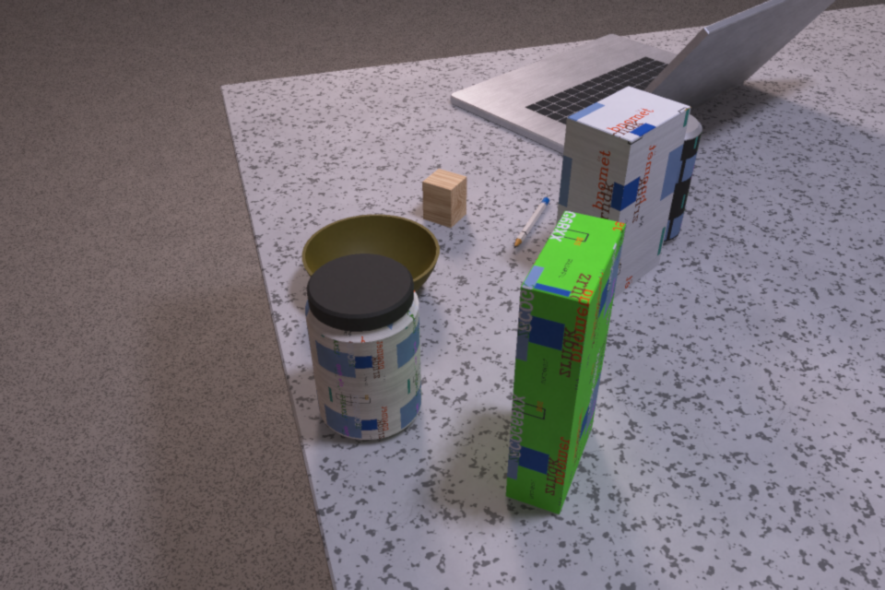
camera-nearest of the jar and the box at (625,171): the jar
camera-nearest of the laptop and the block at (444,197): the block
width (the jar): 7.7 centimeters
width across the block at (444,197): 4.5 centimeters
the jar maximum length: 13.6 centimeters
